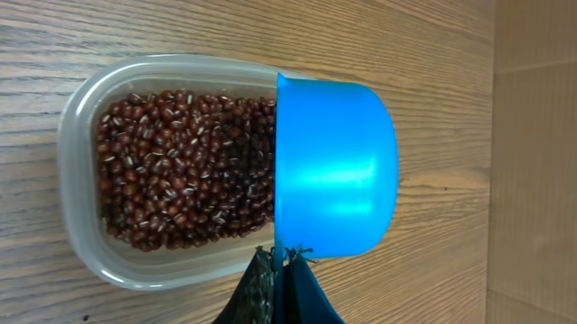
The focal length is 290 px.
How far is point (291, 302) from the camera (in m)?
0.07
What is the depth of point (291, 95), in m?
0.11
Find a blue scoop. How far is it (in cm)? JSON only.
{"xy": [337, 158], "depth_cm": 9.7}
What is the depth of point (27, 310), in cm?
17.1
